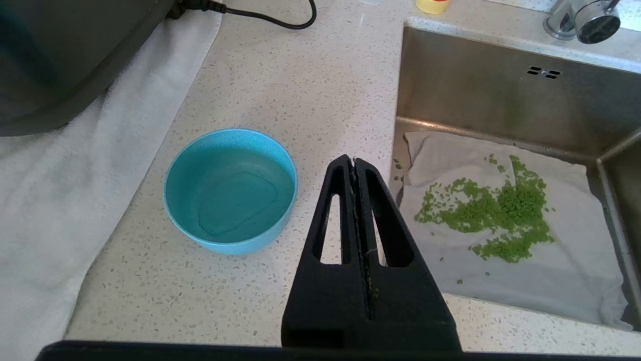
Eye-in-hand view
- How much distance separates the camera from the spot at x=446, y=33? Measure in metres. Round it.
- 0.50 meters
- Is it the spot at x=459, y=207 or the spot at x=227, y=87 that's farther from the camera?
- The spot at x=459, y=207
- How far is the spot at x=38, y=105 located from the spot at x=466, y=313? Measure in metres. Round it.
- 0.41 meters
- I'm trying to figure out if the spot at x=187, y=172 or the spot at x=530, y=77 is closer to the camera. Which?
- The spot at x=187, y=172
